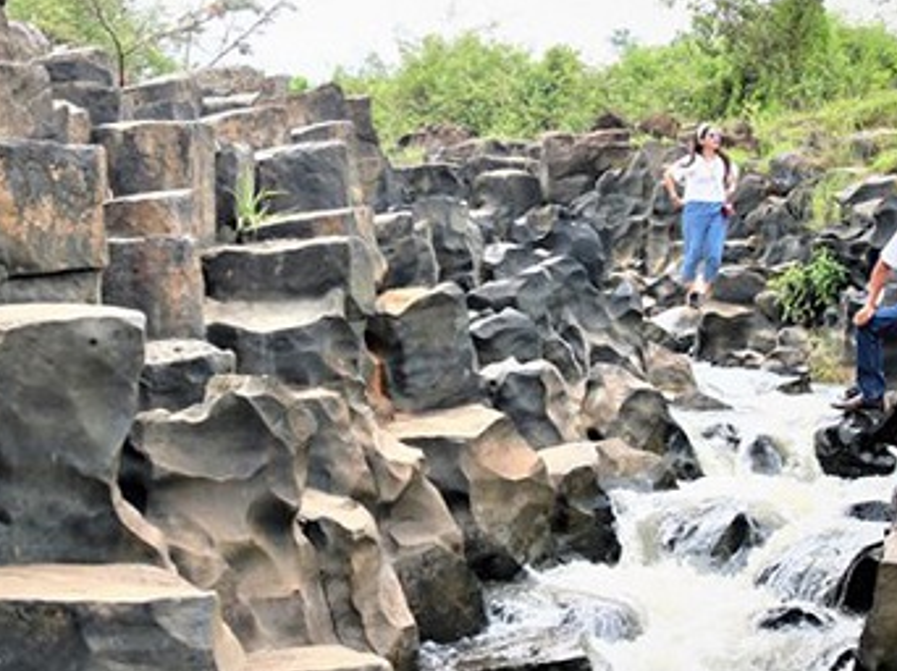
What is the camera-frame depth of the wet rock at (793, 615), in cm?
838.3
